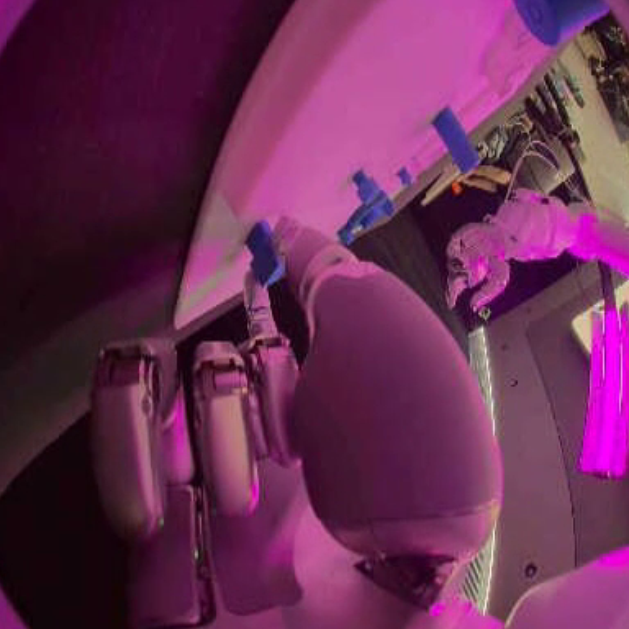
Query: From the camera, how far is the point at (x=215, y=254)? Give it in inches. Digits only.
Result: 4.6
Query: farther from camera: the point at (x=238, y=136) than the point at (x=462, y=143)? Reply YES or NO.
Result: NO.
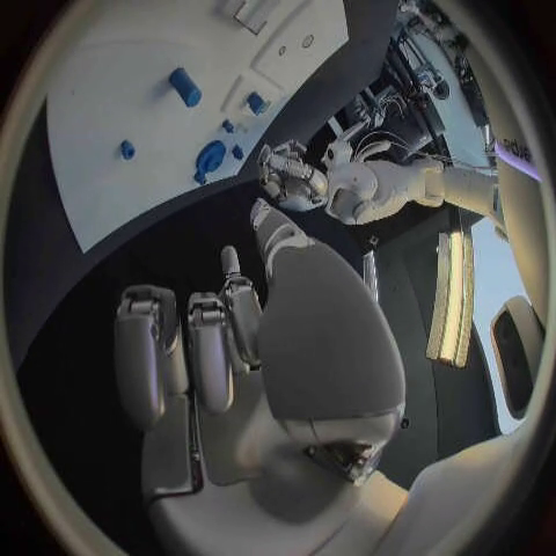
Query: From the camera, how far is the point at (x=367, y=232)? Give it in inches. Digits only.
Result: 87.3
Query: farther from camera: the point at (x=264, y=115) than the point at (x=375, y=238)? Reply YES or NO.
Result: NO.
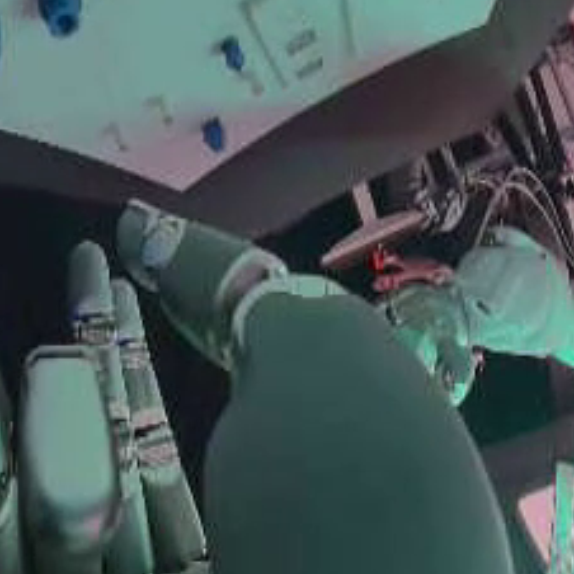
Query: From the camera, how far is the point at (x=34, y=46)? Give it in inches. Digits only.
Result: 5.5
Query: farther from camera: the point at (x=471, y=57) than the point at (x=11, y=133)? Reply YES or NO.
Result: YES.
